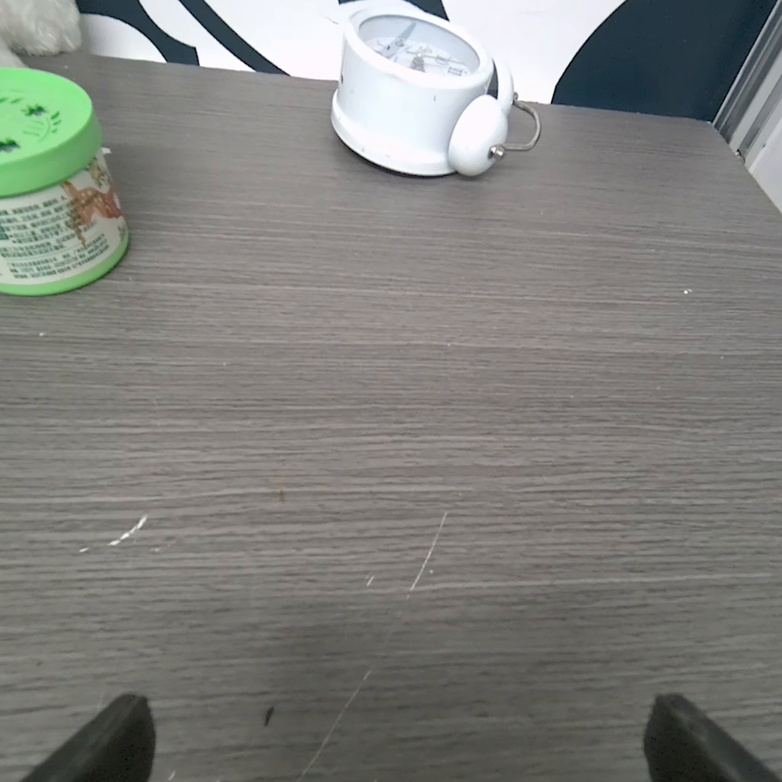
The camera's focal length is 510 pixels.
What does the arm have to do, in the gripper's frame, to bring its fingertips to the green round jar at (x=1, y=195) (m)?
0.140 to the left, then 0.076 up, then 0.123 forward
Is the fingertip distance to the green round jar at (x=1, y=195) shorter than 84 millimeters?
No
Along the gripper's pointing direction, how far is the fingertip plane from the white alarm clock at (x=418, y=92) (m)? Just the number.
0.234
